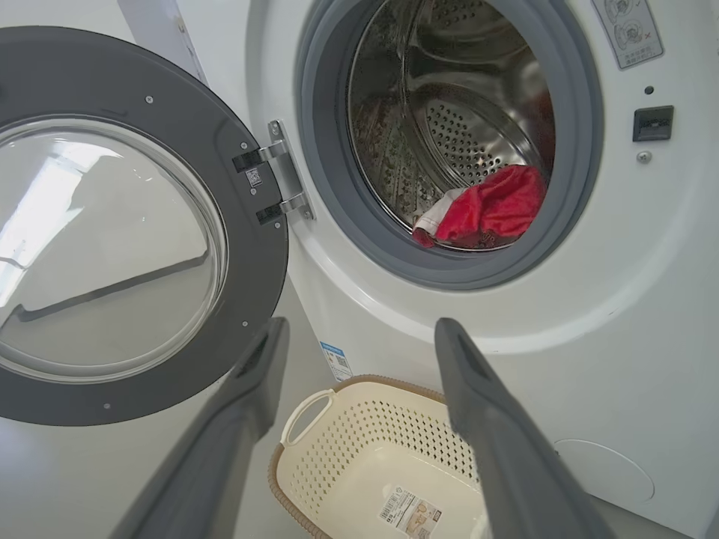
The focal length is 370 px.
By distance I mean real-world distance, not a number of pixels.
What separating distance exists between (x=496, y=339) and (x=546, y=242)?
138 millimetres

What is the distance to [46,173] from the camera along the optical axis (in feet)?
1.08

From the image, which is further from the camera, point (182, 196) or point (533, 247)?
point (182, 196)

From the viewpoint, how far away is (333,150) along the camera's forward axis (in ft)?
1.50

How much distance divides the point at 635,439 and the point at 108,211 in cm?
56.7

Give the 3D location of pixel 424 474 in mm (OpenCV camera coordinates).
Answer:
(94, 297, 528)

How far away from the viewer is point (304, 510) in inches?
19.06

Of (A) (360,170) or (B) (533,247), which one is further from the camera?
(A) (360,170)

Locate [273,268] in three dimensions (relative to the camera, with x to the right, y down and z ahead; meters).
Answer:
(-0.118, -0.002, 0.498)

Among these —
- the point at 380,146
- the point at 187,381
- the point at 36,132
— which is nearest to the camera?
the point at 36,132

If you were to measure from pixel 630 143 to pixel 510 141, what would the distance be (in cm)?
37.8

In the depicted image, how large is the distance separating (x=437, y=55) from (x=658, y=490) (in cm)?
62.5

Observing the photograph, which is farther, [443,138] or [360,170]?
[443,138]

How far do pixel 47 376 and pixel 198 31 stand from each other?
43.6 centimetres

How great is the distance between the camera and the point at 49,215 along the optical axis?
0.34m

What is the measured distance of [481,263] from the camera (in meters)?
0.40

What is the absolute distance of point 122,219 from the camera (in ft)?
1.21

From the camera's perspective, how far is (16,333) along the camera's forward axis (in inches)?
13.91

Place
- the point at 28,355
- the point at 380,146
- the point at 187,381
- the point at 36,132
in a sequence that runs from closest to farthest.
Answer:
the point at 36,132 → the point at 28,355 → the point at 187,381 → the point at 380,146

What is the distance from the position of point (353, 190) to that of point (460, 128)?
258 mm

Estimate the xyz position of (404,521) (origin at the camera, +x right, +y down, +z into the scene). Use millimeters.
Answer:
(59, 333, 478)

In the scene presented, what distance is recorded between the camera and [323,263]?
20.99 inches

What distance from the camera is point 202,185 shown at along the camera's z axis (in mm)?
413
